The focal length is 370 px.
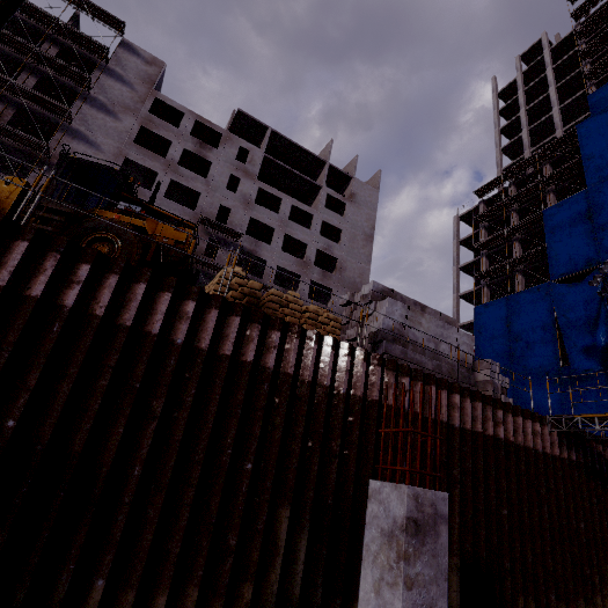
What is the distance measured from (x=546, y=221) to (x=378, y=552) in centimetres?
4012

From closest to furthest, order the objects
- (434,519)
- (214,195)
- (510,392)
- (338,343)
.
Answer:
(434,519), (338,343), (510,392), (214,195)

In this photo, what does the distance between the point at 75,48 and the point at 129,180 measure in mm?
33436

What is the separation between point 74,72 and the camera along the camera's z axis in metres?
32.2

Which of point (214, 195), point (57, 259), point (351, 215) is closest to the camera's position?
point (57, 259)

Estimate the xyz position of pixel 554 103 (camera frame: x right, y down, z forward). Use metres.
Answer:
(31.85, -25.47, 46.85)

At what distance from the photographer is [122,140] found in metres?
33.8

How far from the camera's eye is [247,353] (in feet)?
26.4

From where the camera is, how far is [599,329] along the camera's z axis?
27309mm

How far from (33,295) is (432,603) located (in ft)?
23.7

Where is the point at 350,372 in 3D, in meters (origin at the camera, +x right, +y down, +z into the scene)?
(1.18, 1.73, 9.32)

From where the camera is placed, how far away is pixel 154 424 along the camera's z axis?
22.1 feet

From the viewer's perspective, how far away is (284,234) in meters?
39.5

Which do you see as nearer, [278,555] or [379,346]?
[278,555]

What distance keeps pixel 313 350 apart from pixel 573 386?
28.6 m

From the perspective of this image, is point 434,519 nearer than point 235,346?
Yes

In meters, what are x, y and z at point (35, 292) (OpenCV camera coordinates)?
(-4.60, -0.19, 6.49)

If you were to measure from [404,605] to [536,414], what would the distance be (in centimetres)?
1165

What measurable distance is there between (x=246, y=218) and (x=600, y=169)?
32.6 meters

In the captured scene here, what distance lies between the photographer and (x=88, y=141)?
32317 mm

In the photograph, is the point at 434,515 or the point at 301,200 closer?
the point at 434,515

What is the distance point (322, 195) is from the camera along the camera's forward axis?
144ft

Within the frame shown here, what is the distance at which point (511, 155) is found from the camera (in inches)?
2108
